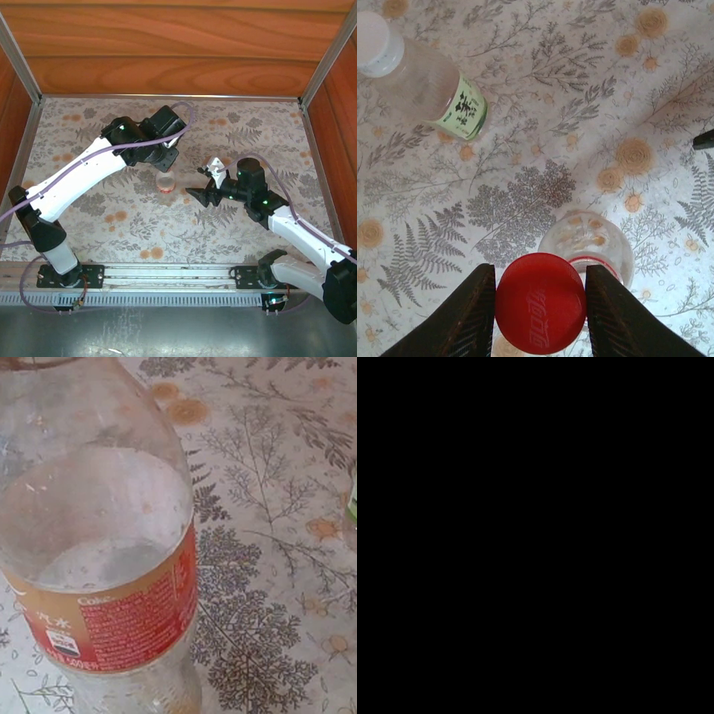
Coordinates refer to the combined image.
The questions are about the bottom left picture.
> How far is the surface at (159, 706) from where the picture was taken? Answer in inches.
roughly 8.8 inches
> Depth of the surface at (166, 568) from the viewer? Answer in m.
roughly 0.147 metres
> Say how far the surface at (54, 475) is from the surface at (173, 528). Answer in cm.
roughly 3.7 centimetres
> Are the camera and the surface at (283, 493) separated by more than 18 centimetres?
yes
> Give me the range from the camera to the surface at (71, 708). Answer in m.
roughly 0.285 metres
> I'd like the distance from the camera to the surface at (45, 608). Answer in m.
roughly 0.148 metres
